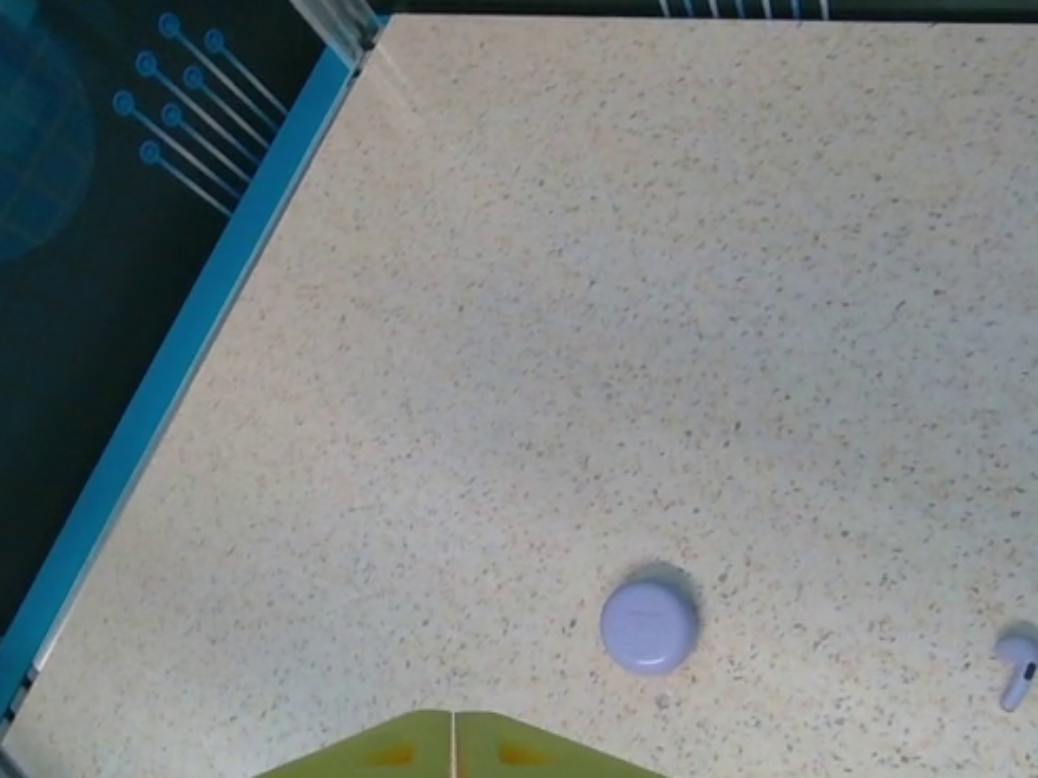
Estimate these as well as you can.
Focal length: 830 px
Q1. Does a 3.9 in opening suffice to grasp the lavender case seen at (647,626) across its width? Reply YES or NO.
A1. YES

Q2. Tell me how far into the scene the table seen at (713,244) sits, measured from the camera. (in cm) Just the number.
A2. 50.0

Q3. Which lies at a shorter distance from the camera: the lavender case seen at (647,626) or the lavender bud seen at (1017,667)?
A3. lavender bud

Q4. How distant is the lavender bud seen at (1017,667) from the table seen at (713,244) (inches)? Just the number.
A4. 10.8

